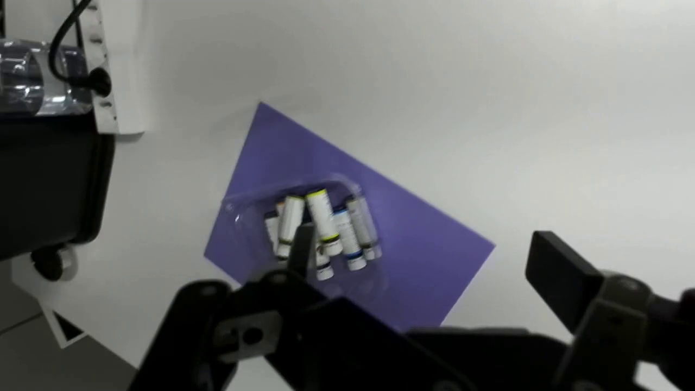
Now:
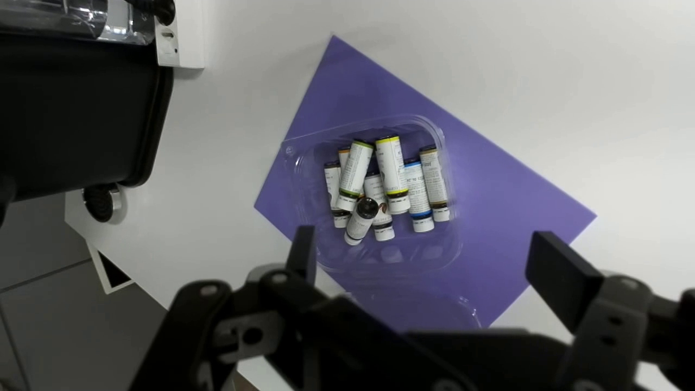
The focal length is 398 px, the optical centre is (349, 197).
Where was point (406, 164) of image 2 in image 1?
[335, 212]
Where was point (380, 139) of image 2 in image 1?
[310, 193]
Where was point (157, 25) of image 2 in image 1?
[95, 97]
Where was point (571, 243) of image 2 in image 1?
[477, 271]
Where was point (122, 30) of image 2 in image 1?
[61, 98]
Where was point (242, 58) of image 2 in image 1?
[180, 122]
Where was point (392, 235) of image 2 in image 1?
[331, 274]
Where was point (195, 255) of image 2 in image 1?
[149, 306]
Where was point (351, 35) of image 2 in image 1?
[276, 101]
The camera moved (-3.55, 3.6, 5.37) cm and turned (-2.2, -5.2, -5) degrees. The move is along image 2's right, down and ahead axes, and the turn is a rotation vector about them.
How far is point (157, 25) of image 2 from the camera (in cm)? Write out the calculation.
Match in image 1: (95, 97)
Lens distortion: small
Corrected for the turn = (95, 97) rotated by (2.2, 5.2, 5) degrees = (150, 67)
Shift in y = 67 - 25 = 42 px
Pixels from centre = 67 - 197 = -130 px
Depth = (focal length · move down - pixels from centre · move ahead) / shift = (398 · 3.6 - (-130) · 5.37) / 42 = (1432.8 - (-698.1)) / 42 = 2130.9 / 42 = 50.7 cm
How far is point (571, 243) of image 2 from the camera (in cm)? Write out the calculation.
Match in image 1: (477, 271)
Lens distortion: small
Corrected for the turn = (477, 271) rotated by (2.2, 5.2, 5) degrees = (510, 270)
Shift in x = 510 - 571 = -61 px
Pixels from centre = 510 - 349 = 161 px
Depth = (focal length · move right - pixels from centre · move ahead) / shift = (398 · (-3.55) - 161 · 5.37) / (-61) = (-1412.9 - 864.57) / (-61) = -2277.47 / (-61) = 37.3 cm
